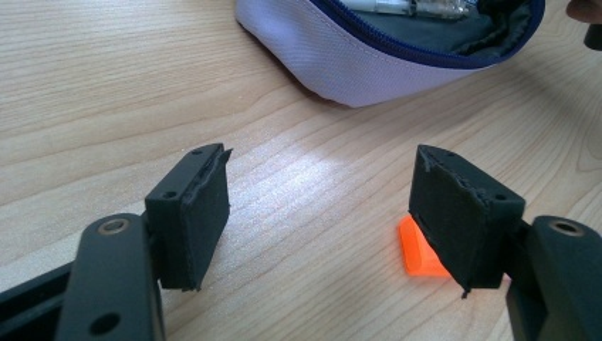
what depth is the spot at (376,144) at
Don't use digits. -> Sixteen centimetres.
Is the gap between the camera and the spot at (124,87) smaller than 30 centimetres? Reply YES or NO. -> YES.
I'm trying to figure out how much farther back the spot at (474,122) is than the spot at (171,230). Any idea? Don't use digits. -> Thirteen centimetres.
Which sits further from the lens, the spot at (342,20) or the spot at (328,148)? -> The spot at (328,148).
